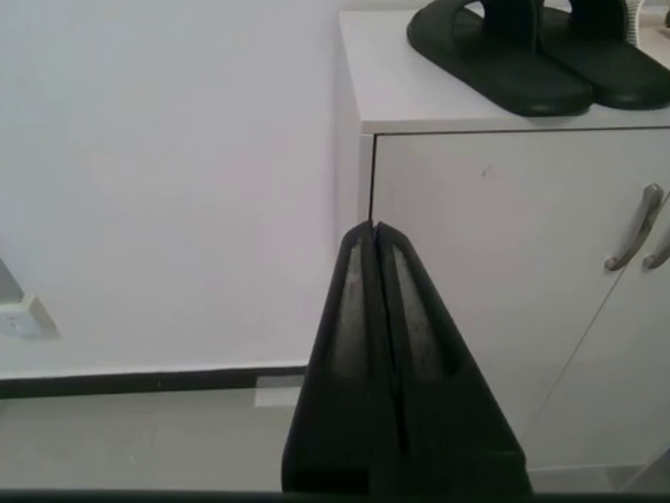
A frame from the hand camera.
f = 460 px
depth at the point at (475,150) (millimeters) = 354
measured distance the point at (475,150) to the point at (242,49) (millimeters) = 378
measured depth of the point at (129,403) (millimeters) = 1025
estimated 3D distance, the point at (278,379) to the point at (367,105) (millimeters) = 823
